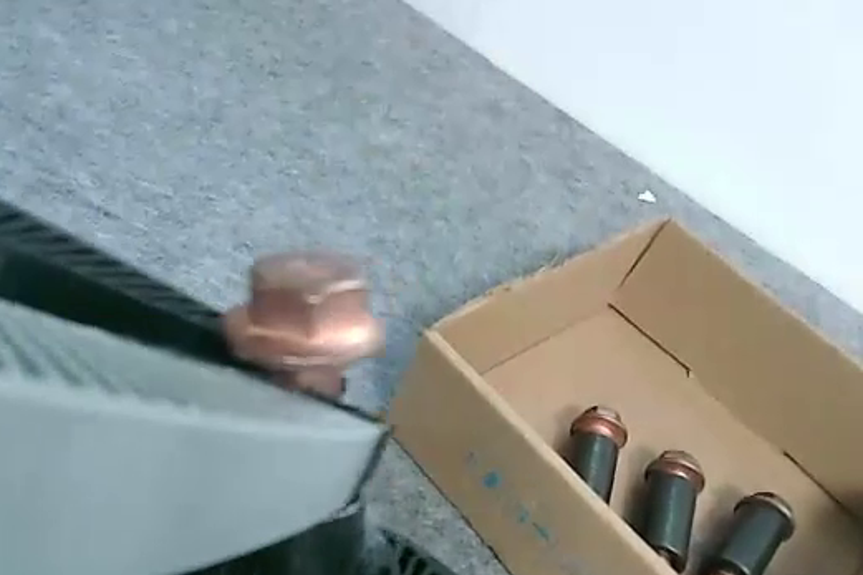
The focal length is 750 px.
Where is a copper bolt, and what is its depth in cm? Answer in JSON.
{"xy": [603, 421], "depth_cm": 27.8}
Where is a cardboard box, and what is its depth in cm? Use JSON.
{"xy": [643, 327], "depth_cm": 34.3}
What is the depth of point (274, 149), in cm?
36.7
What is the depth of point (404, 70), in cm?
45.5
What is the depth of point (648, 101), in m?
0.438
